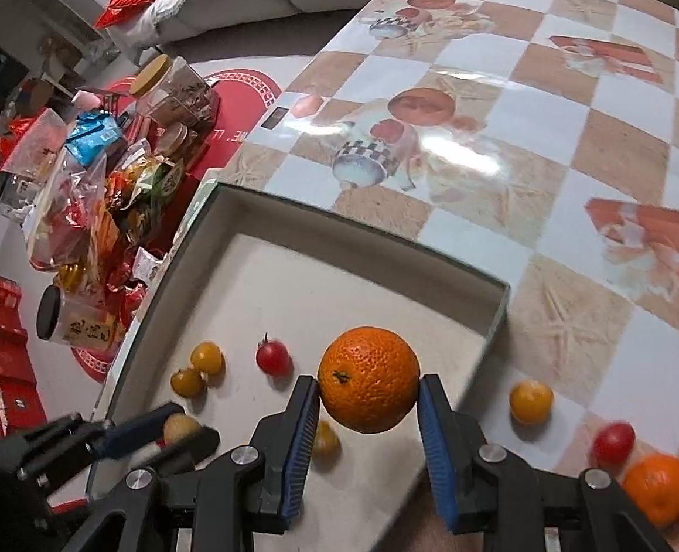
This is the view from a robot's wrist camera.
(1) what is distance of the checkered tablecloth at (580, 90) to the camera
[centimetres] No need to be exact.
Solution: I'd estimate 19 cm.
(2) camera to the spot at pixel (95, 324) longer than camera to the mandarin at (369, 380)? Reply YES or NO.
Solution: YES
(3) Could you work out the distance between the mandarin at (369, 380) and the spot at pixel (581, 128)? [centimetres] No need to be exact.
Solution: 22 cm or so.
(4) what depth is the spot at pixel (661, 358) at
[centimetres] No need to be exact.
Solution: The camera is 13 cm from the spot at pixel (661, 358).
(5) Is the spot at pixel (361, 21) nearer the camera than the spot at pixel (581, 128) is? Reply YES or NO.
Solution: NO
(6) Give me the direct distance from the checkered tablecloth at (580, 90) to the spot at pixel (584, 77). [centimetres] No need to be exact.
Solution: approx 2 cm
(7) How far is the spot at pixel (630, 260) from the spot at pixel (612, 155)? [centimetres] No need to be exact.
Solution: Around 7 cm, point to point.
